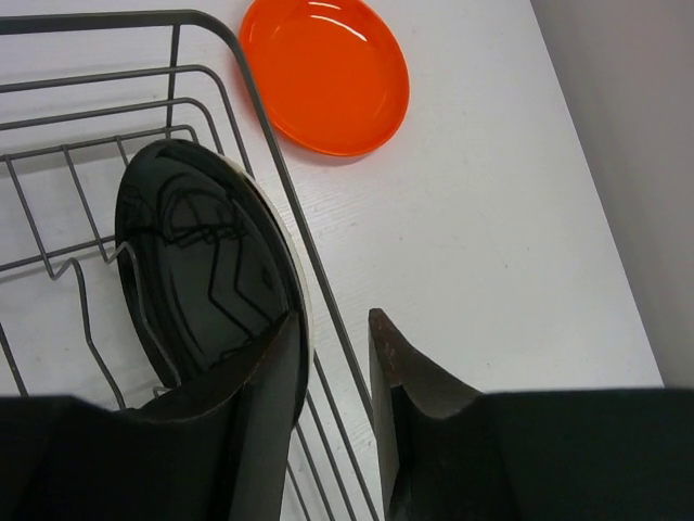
**are my fingertips right of the orange plate seen at (326, 60)?
[a] No
[b] Yes**
[b]

**In image coordinates, is the orange plate seen at (326, 60) located right or left of the black plate seen at (177, 205)?
[a] left
[b] right**
[b]

**Using the wrist camera's axes, express the position of the black plate seen at (177, 205) relative to the dish rack seen at (355, 504) as left/right, up/down and forward/back distances.
[a] left 79mm / down 213mm / back 148mm
[b] right 79mm / down 213mm / back 148mm
[c] right 79mm / up 213mm / back 148mm
[d] left 79mm / up 213mm / back 148mm**
[d]

**which way does the dish rack seen at (355, 504) move in the image to get to the orange plate seen at (326, 60), up or down?
[a] up
[b] down**
[a]

